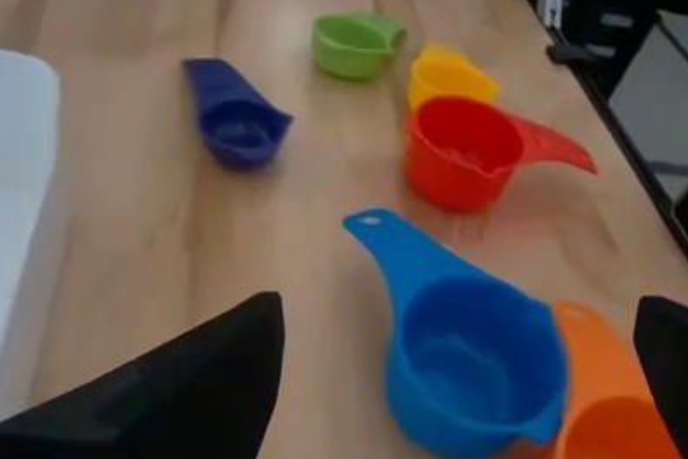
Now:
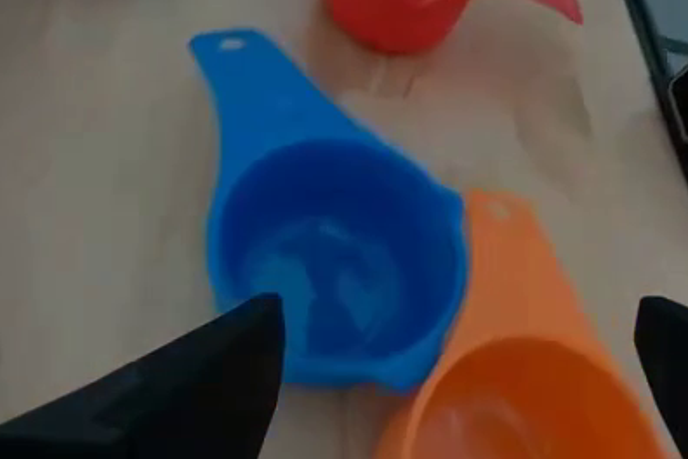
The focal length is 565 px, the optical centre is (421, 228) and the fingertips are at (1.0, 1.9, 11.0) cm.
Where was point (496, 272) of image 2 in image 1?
[586, 355]
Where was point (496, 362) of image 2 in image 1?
[601, 417]
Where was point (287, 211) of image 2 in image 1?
[430, 332]
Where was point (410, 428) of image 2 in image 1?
out of view
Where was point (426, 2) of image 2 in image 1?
[492, 175]
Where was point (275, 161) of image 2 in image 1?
[423, 296]
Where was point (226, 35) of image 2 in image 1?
[366, 215]
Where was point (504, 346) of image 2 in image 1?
[604, 406]
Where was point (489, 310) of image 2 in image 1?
[587, 381]
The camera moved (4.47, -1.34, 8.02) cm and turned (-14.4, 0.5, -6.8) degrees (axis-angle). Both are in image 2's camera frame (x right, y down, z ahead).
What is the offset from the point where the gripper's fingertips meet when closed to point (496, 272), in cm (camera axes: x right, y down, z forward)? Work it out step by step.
Same point in image 1: (586, 355)
Lens distortion: small
With the camera's turn undone = (586, 355) rotated by (14.4, -0.5, 6.8) degrees = (569, 229)
Parallax in x = 569 - 496 = 73 px
Pixels from centre = 569 - 421 = 148 px
Depth = (focal length * move right - pixels from centre * move ahead) / parallax = (565 * 4.47 - 148 * 8.02) / 73 = (2525.55 - 1186.96) / 73 = 1338.59 / 73 = 18.3 cm
Right of the camera = (x - centre x) * depth / focal length = (496 - 421) * 18.3 / 565 = 2.4 cm
Down from the camera = (y - centre y) * depth / focal length = (272 - 228) * 18.3 / 565 = 1.4 cm
From the fingertips = (right, down, depth) - fingertips = (2.4, 1.4, 18.3) - (1.0, 1.9, 11.0) = (1.4, -0.5, 7.3) cm
Between the fingers? no
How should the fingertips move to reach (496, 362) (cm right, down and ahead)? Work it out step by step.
Same point in image 1: (601, 417)
Lens distortion: small
With the camera's turn undone = (601, 417) rotated by (14.4, -0.5, 6.8) degrees = (572, 287)
Parallax in x = 572 - 496 = 76 px
Pixels from centre = 572 - 421 = 151 px
Depth = (focal length * move right - pixels from centre * move ahead) / parallax = (565 * 4.47 - 151 * 8.02) / 76 = (2525.55 - 1211.02) / 76 = 1314.53 / 76 = 17.3 cm
Right of the camera = (x - centre x) * depth / focal length = (496 - 421) * 17.3 / 565 = 2.3 cm
Down from the camera = (y - centre y) * depth / focal length = (362 - 228) * 17.3 / 565 = 4.1 cm
From the fingertips = (right, down, depth) - fingertips = (2.3, 4.1, 17.3) - (1.0, 1.9, 11.0) = (1.3, 2.2, 6.3) cm
Between the fingers? no
